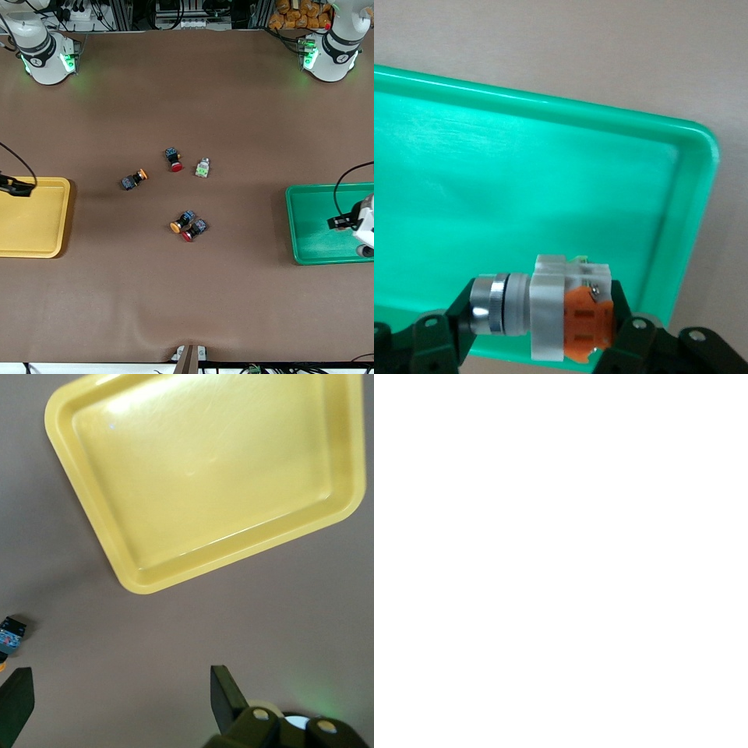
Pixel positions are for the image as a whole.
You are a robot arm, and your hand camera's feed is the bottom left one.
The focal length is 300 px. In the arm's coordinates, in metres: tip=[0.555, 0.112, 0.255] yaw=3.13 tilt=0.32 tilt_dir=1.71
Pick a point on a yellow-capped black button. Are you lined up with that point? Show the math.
Yellow-capped black button: pixel (5, 645)
Where the gripper would land: (121, 525)
Gap right in the image ~ -0.173 m
Gap up in the image ~ -0.166 m
Image right, in the arm's axes = (cos(yaw), sin(yaw)) = (cos(3.13), sin(3.13)) = (-1.000, 0.012)
Image up, in the arm's axes = (-sin(yaw), cos(yaw)) = (-0.012, -1.000)
Move = gap right * image right + gap up * image up = -0.173 * (-1.000, 0.012) + (-0.166) * (-0.012, -1.000) = (0.175, 0.164) m
Goal = tip + move = (0.555, 0.112) + (0.175, 0.164) = (0.730, 0.276) m
Distance to move = sqrt(0.175**2 + 0.164**2) = 0.240 m
Lined up (within 0.02 m)? 0.240 >= 0.02, so no
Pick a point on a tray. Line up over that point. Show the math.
Tray: pixel (218, 474)
Where the gripper would land: (121, 525)
Gap right in the image ~ 0.123 m
Gap up in the image ~ 0.062 m
Image right, in the arm's axes = (cos(yaw), sin(yaw)) = (cos(3.13), sin(3.13)) = (-1.000, 0.012)
Image up, in the arm's axes = (-sin(yaw), cos(yaw)) = (-0.012, -1.000)
Move = gap right * image right + gap up * image up = 0.123 * (-1.000, 0.012) + 0.062 * (-0.012, -1.000) = (-0.124, -0.061) m
Goal = tip + move = (0.555, 0.112) + (-0.124, -0.061) = (0.431, 0.051) m
Distance to move = sqrt((-0.124)**2 + (-0.061)**2) = 0.138 m
Lined up to begin with (within 0.02 m)? 0.138 >= 0.02, so no
